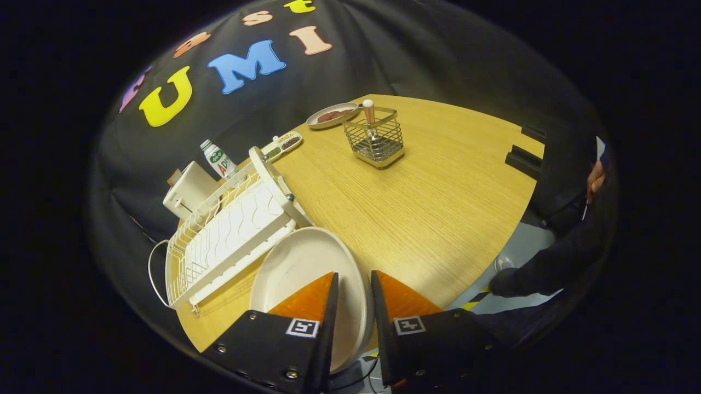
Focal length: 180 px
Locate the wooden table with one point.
(438, 202)
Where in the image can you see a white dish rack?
(230, 235)
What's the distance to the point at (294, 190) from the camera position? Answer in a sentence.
Along the camera's viewing axis, the point at (294, 190) is 14.9 in out.
